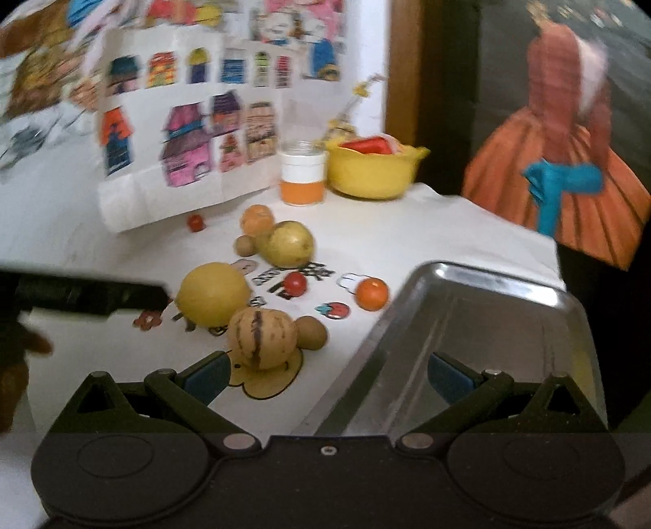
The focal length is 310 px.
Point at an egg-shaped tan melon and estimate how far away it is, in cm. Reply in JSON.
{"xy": [261, 335], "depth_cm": 19.3}
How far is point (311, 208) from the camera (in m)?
0.51
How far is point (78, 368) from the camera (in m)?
0.19
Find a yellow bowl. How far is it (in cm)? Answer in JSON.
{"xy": [381, 177], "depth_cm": 50.5}
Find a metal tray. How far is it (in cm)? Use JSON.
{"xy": [489, 320], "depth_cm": 26.5}
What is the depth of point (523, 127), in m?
0.61
